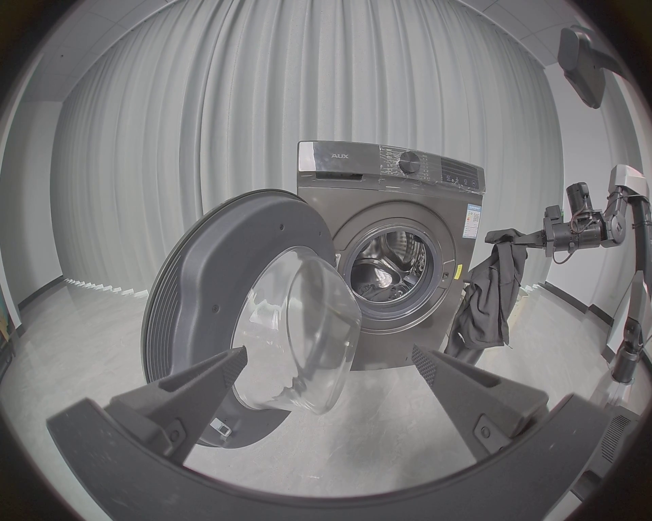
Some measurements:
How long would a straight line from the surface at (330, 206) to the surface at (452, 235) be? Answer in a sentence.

The segment joining the surface at (330, 206) and the surface at (452, 235) has a length of 40.0 cm.

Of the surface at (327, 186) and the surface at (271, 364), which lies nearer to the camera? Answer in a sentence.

Depth-wise, of the surface at (327, 186) and the surface at (271, 364), the nearer is the surface at (271, 364).

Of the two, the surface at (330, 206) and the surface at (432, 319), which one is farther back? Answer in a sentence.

In this photo, of the surface at (330, 206) and the surface at (432, 319), the more distant one is the surface at (432, 319).

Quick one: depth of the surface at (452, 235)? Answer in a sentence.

The estimated depth of the surface at (452, 235) from the camera is 48.8 cm.

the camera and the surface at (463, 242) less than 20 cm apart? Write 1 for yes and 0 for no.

0

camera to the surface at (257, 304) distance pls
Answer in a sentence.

The surface at (257, 304) is at a depth of 19.6 cm.

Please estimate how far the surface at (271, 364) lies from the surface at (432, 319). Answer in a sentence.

The real-world distance between the surface at (271, 364) and the surface at (432, 319) is approximately 63.4 cm.

